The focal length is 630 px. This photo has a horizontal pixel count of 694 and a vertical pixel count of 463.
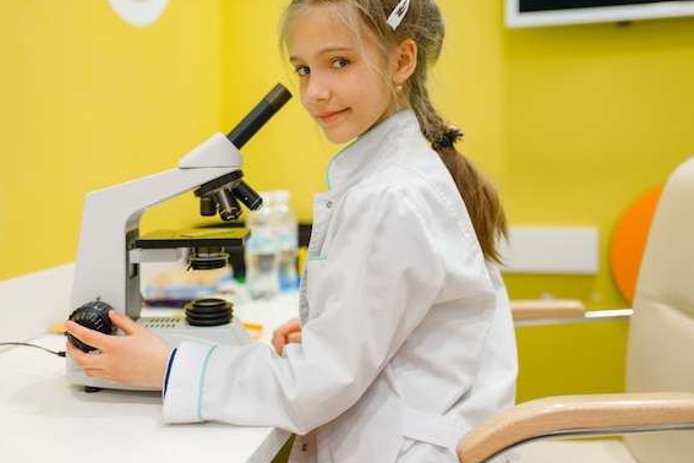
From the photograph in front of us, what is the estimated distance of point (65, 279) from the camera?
4.16 ft

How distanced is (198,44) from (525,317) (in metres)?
1.21

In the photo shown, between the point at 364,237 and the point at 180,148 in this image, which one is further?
the point at 180,148

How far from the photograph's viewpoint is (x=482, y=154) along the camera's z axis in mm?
1846

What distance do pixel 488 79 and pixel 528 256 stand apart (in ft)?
1.73

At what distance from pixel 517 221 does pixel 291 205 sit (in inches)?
27.2

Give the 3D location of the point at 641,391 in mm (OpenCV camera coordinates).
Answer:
(546, 296, 1163)

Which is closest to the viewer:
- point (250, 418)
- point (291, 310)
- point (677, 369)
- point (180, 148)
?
point (250, 418)

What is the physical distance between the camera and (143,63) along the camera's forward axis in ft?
5.10

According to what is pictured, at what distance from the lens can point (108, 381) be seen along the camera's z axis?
86cm

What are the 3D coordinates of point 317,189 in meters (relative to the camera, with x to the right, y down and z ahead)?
(-0.09, -0.13, 1.98)

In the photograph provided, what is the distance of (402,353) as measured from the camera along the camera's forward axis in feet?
2.76

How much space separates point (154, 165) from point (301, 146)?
508mm

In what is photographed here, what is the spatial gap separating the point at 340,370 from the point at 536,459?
56 centimetres

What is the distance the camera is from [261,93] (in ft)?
6.60

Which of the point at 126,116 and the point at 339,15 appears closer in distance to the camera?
the point at 339,15

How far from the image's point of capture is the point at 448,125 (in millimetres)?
1028

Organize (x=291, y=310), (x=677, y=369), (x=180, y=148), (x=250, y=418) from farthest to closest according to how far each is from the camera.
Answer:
(x=180, y=148)
(x=291, y=310)
(x=677, y=369)
(x=250, y=418)

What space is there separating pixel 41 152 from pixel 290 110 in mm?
920

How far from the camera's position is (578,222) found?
179 centimetres

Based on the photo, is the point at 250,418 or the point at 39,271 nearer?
the point at 250,418

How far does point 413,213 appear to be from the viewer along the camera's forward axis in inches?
30.5

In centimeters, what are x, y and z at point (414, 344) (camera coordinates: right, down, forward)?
(9, 15, 84)
